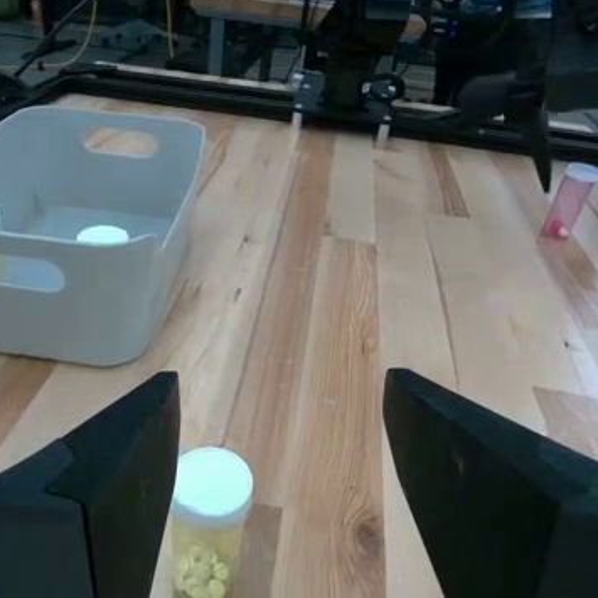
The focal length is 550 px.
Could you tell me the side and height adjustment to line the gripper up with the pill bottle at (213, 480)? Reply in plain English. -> You'd go 1.9 cm to the left and 6.4 cm down.
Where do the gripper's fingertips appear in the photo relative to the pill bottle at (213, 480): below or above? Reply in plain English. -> The gripper's fingertips appear above the pill bottle at (213, 480) in the photo.
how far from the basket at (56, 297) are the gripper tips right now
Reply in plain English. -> It's 19.3 cm.
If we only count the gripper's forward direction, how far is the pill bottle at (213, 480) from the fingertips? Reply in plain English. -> Still 5.5 cm.
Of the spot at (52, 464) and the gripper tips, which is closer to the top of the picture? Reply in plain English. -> The gripper tips are nearer the top of the picture than the spot at (52, 464).
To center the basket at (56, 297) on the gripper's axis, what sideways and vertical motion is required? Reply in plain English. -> The in-plane displacement from the gripper axis to the basket at (56, 297) amounts to 10.2 cm to the left and 3.6 cm down.
